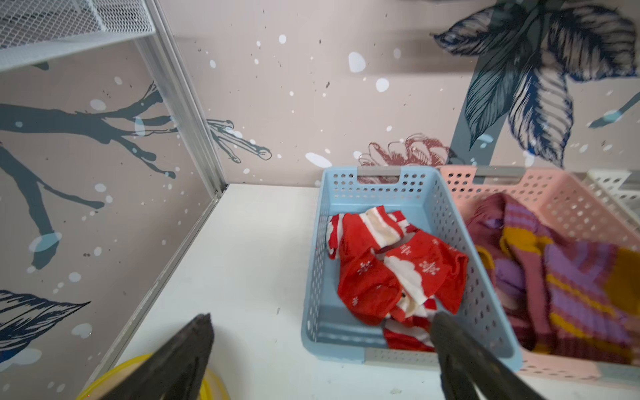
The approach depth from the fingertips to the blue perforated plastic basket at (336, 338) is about 13 centimeters.
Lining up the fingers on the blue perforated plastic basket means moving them 2 centimeters to the right and 21 centimeters down.
